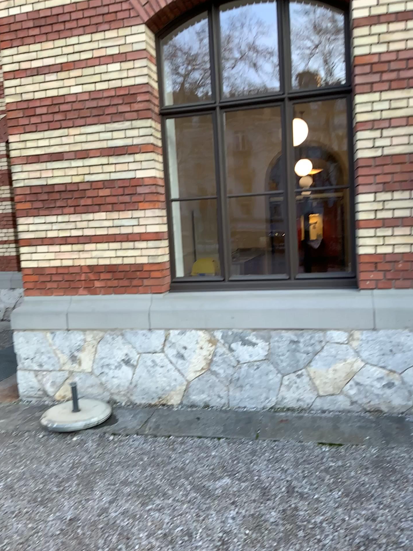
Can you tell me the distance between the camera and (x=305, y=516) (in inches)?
99.7

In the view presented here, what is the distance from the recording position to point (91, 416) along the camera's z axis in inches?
153

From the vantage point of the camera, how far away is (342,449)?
10.6 ft

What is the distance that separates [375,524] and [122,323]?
8.46 ft

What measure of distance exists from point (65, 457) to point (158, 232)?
2.02m

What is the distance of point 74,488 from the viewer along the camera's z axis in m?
2.95

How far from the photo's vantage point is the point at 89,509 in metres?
2.72

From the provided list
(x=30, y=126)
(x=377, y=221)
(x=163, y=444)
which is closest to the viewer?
(x=163, y=444)

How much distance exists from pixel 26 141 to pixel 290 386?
130 inches

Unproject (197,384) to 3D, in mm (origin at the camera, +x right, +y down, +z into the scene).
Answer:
(-78, 965, 4090)

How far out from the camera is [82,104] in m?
4.16

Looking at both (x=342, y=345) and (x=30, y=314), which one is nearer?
(x=342, y=345)

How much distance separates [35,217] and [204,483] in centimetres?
289

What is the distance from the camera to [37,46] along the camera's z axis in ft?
13.8

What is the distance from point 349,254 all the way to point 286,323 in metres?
0.80

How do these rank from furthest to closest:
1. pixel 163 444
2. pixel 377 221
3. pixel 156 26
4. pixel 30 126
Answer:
pixel 30 126, pixel 156 26, pixel 377 221, pixel 163 444

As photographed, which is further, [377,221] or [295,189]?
[295,189]

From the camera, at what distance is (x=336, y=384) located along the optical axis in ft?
12.6

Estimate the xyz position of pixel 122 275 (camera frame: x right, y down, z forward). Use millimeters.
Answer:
(-790, 3, 4280)

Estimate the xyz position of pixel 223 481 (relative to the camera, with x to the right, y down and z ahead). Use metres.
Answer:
(0.11, 1.31, 2.93)

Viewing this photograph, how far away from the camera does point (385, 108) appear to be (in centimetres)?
359

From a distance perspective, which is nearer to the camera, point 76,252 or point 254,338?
point 254,338

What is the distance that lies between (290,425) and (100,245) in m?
2.30
